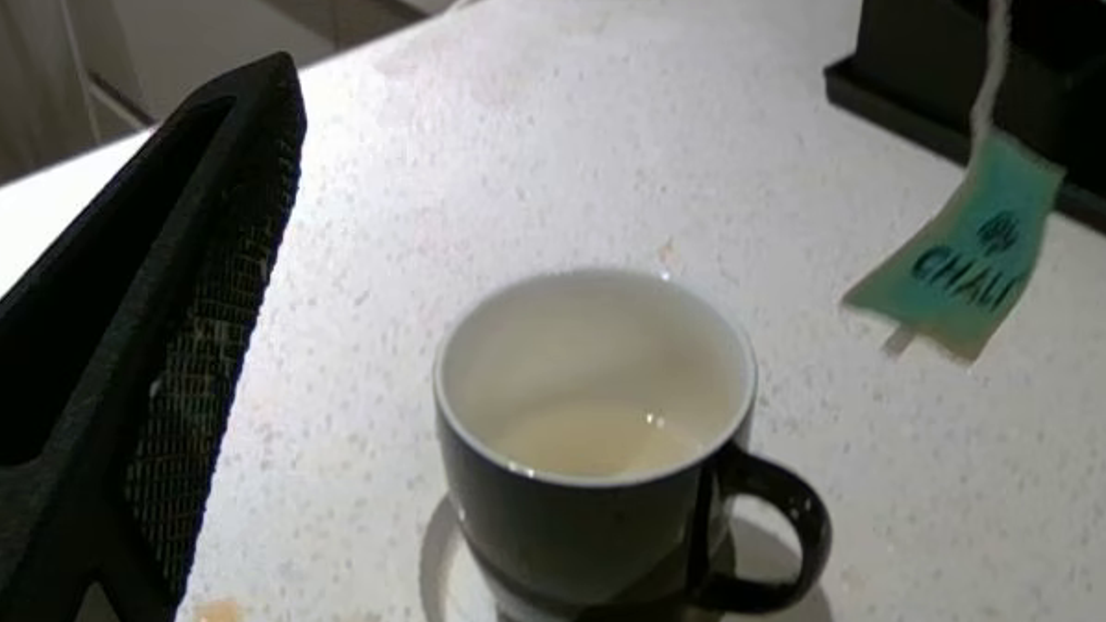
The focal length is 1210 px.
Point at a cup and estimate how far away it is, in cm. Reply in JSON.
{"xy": [598, 367], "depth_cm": 37.9}
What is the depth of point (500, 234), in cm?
54.4
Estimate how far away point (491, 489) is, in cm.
32.1
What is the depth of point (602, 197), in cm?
56.7
